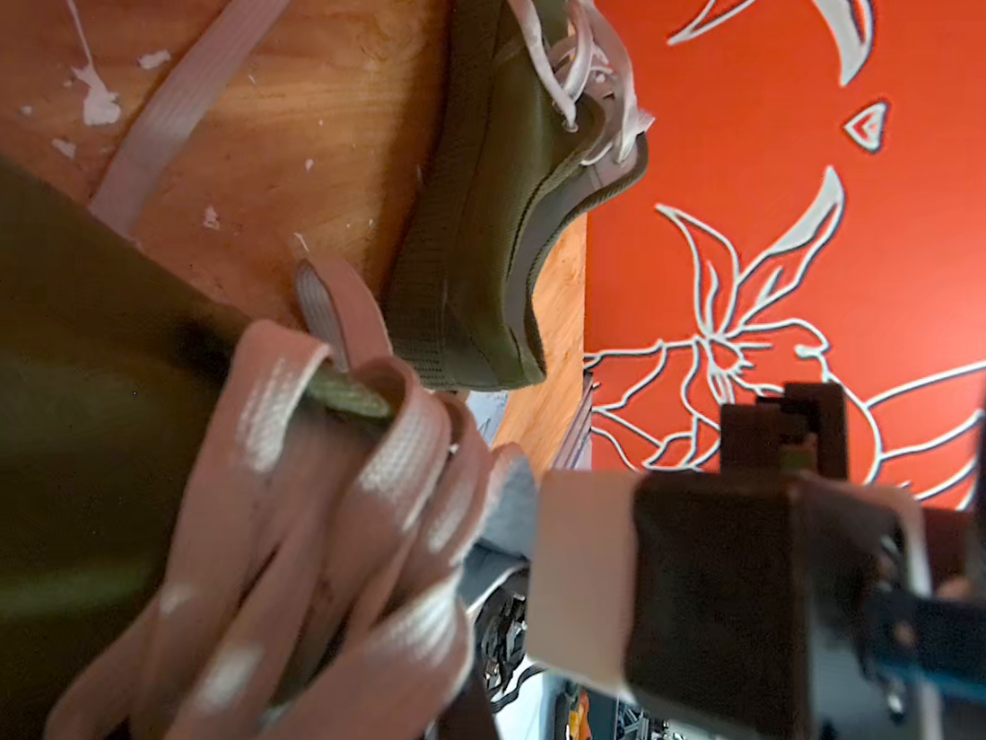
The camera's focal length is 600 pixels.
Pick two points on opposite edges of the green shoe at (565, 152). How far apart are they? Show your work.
Real size ≈ 10.5 cm
Opposite edges: (444, 125), (644, 170)
Apparent size = √((644 - 444)² + (170 - 125)²) = 205 px
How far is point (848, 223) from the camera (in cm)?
61.5
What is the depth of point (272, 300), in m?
0.211
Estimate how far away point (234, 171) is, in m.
0.189
